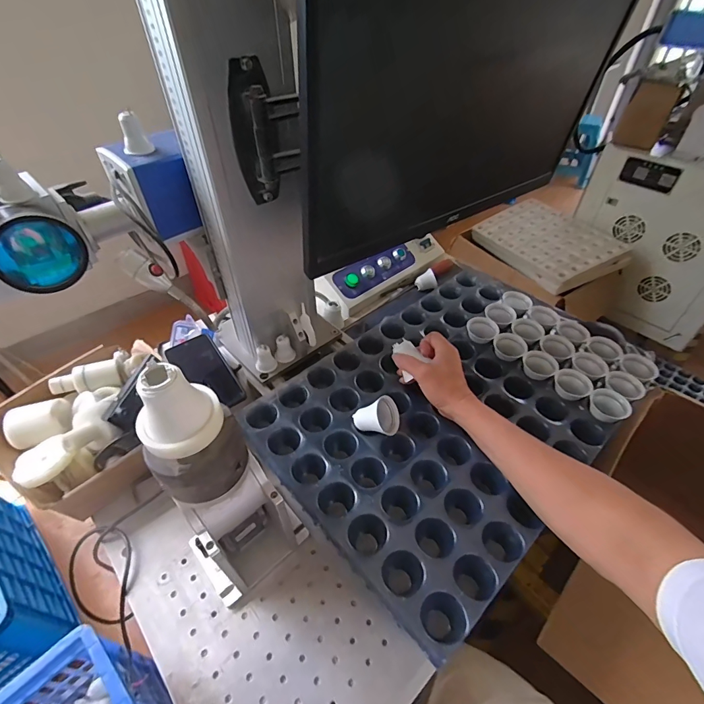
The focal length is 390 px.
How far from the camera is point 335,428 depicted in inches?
21.34

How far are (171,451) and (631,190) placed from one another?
200.1 centimetres

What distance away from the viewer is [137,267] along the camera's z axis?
0.440 m

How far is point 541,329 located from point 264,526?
53.6 centimetres

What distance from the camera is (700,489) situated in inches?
34.02

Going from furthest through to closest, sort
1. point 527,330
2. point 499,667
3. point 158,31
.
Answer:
point 527,330
point 499,667
point 158,31

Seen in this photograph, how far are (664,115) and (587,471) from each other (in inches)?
68.09

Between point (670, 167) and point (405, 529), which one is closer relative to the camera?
point (405, 529)

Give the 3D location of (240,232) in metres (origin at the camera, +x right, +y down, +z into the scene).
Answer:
(-0.142, -0.153, 0.497)

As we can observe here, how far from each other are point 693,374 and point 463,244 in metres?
1.150

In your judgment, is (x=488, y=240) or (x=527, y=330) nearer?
(x=527, y=330)

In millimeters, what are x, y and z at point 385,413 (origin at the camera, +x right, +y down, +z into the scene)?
(48, 87, 547)

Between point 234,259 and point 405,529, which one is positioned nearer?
point 405,529

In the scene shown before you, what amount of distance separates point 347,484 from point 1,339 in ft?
5.010

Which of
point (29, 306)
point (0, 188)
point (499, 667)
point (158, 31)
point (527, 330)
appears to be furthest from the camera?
point (29, 306)

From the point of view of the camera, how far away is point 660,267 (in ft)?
5.676

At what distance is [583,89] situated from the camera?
23.61 inches

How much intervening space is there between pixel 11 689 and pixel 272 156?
1.041 meters

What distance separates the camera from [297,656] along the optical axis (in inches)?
16.34

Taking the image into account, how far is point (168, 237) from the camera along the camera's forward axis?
50.7cm

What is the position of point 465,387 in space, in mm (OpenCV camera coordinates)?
(152, 47, 520)

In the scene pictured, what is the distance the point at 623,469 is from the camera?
967 mm

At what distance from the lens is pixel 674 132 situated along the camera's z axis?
1.540 meters
